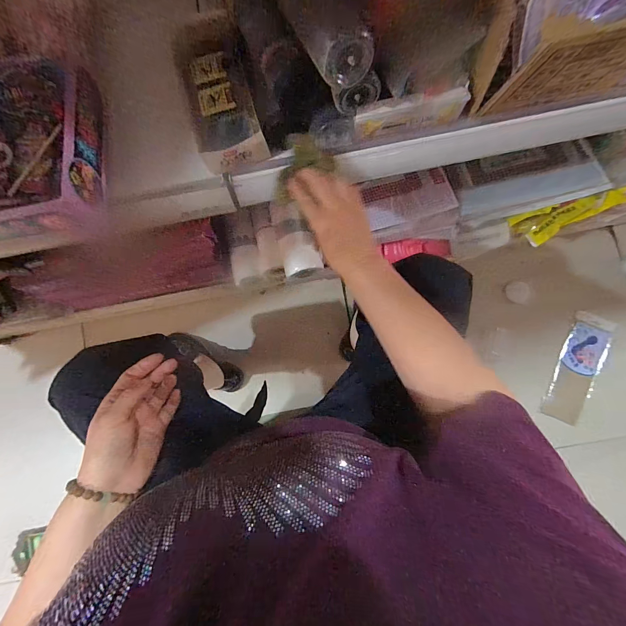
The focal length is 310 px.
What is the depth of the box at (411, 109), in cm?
36.6
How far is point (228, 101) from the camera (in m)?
0.367
